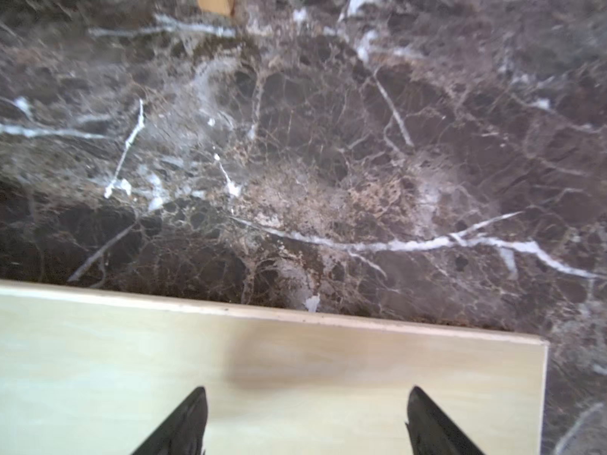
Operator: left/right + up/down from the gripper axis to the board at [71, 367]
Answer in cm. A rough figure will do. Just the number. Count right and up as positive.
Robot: -13, -3
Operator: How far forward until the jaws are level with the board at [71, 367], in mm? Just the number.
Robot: 26
